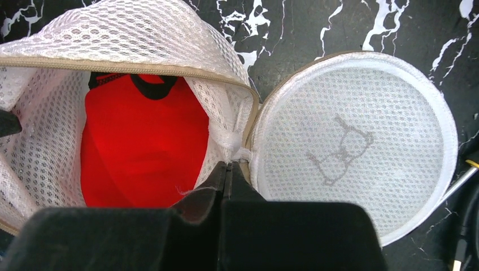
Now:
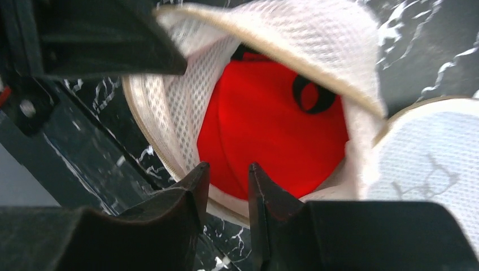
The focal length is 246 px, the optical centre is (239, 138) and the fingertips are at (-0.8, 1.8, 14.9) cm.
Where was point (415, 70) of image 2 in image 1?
[298, 46]
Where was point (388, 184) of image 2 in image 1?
[303, 155]
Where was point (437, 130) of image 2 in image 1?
[333, 90]
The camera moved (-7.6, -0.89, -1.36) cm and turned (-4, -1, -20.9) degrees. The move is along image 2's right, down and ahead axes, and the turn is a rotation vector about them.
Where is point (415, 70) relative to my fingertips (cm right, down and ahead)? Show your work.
Same point in image 1: (298, 46)
Lens distortion: small
Corrected for the turn = (298, 46) rotated by (4, 1, 20.9) degrees = (337, 55)
Parallax in x = 337 - 415 = -78 px
Pixels from centre = 337 - 239 = 98 px
Depth = (focal length × move right - pixels from centre × move ahead) / parallax = (246 × (-7.6) - 98 × (-1.36)) / (-78) = (-1869.6 - (-133.28)) / (-78) = -1736.32 / (-78) = 22.3 cm
Right of the camera ≈ 16.2 cm
Down from the camera ≈ -6.2 cm
Offset = (right, down, depth) - fingertips = (16.2, -6.2, 22.3) - (-0.8, 1.8, 14.9) = (17.0, -8.0, 7.4) cm
Would closing now pinch that exact spot? no
